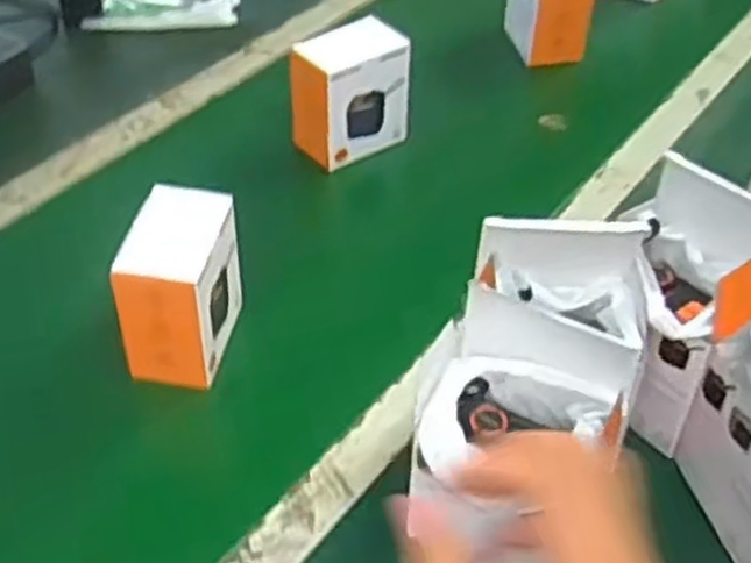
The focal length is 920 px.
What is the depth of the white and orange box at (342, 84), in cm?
90.6
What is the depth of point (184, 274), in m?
0.663
